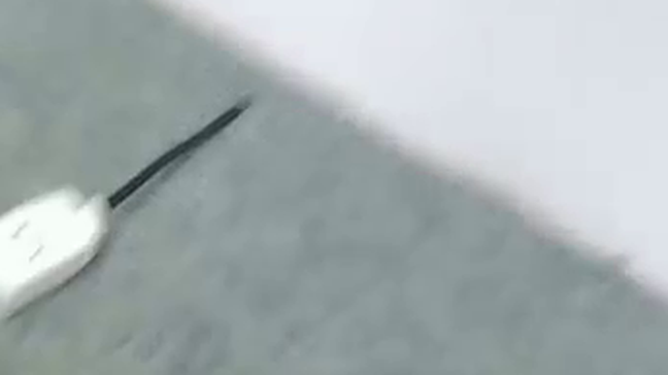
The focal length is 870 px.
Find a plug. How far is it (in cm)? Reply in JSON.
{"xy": [26, 251], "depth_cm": 34.4}
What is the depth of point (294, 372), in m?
0.384
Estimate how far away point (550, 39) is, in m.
0.437
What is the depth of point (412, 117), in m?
0.492
